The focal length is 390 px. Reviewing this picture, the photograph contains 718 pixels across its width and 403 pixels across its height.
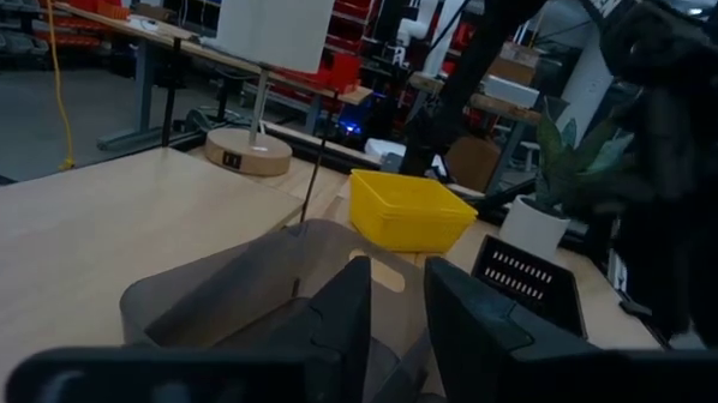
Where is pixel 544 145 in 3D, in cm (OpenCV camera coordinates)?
(30.6, -9.2, 63.4)

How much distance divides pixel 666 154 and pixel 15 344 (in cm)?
45.8

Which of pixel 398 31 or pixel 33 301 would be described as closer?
pixel 33 301

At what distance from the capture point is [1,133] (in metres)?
2.38

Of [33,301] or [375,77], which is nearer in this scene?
[33,301]

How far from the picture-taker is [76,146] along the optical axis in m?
2.40

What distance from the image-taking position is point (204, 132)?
0.68 metres

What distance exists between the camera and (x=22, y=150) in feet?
7.39

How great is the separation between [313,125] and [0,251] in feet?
8.46

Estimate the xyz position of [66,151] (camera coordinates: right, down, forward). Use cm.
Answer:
(-177.3, -30.2, 237.7)

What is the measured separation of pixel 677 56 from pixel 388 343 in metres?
0.33

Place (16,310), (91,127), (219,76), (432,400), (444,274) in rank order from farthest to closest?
(219,76) → (91,127) → (432,400) → (16,310) → (444,274)

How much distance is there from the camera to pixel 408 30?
2731mm

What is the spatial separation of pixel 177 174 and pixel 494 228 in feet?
1.81

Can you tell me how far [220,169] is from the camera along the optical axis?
0.51 meters

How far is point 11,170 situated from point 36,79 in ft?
6.23

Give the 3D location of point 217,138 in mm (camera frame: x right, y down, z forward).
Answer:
(-227, -101, 632)

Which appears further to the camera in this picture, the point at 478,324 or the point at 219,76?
the point at 219,76

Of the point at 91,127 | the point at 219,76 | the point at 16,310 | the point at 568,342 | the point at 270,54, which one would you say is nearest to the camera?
the point at 568,342

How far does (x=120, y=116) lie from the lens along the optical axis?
10.076 feet

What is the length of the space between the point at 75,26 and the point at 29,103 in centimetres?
113.9

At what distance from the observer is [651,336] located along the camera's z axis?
0.52m

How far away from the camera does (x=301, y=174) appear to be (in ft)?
2.28
